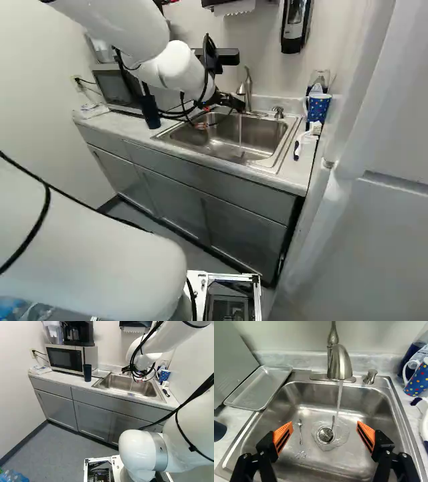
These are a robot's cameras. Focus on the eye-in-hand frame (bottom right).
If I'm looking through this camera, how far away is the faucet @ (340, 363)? About 20.0 centimetres.
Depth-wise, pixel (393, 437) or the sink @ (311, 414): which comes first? Pixel (393, 437).
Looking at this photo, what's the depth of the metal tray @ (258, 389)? About 46.5 centimetres.
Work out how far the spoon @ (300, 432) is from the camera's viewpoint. About 51.5 centimetres.
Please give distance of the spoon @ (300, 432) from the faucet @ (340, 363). About 46.4 centimetres.
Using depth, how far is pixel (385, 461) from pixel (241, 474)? About 15.9 centimetres.
